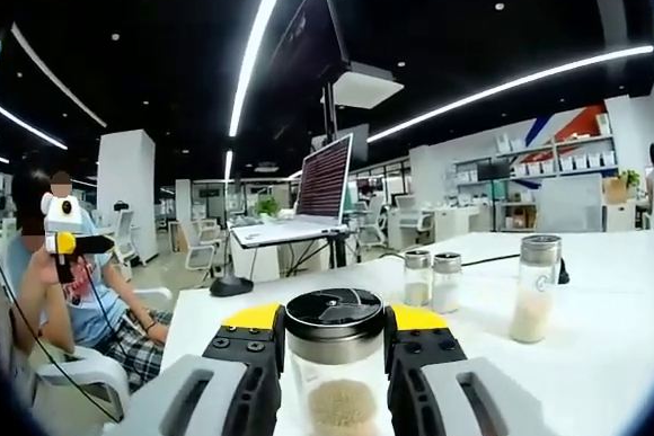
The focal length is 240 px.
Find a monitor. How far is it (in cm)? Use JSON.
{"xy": [324, 177], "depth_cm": 70.9}
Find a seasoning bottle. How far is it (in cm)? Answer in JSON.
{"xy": [532, 268], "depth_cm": 18.1}
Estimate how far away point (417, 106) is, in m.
4.191
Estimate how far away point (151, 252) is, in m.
3.590
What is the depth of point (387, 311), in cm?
10.1
